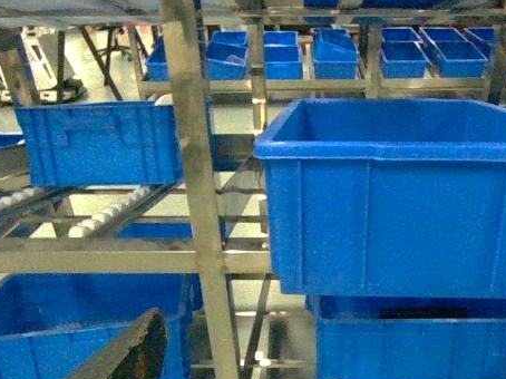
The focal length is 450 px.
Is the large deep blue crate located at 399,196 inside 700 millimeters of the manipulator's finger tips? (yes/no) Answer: Yes.
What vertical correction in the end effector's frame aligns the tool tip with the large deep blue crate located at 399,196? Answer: Down 137 millimeters.
